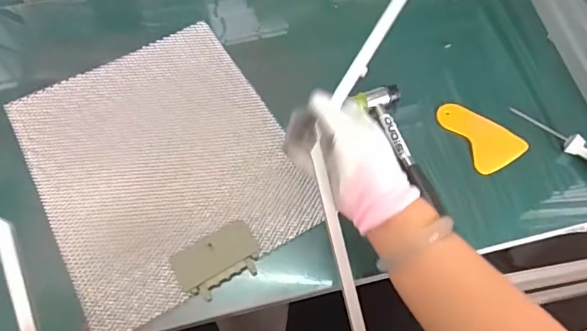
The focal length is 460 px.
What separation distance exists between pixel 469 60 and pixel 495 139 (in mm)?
340

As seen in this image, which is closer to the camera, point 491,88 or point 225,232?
point 225,232

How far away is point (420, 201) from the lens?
0.399 metres

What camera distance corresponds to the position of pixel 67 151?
0.545 m

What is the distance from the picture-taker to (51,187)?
0.514 metres

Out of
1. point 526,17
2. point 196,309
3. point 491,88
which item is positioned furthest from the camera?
point 491,88

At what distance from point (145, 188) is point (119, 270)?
97 mm

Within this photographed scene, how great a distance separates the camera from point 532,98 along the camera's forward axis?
680mm

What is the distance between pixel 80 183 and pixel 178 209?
11.9 centimetres

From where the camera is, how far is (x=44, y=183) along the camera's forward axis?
51.6 cm

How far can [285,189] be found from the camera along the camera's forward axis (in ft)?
1.706

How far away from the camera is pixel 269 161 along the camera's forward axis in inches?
21.09

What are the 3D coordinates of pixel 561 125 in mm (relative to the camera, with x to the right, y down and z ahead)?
(360, -54, 622)

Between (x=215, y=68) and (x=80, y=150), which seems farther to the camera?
(x=215, y=68)

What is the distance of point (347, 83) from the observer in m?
0.454

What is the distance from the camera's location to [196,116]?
22.70 inches

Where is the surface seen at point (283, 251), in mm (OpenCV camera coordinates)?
(-15, 134, 722)

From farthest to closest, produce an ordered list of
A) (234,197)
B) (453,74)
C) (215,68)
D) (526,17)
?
1. (453,74)
2. (526,17)
3. (215,68)
4. (234,197)

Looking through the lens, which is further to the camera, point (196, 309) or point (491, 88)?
point (491, 88)

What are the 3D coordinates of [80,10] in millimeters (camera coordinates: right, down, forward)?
(-332, -242, 722)

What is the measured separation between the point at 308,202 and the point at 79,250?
246 mm

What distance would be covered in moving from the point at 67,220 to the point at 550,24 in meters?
0.649

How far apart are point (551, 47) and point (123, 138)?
577mm
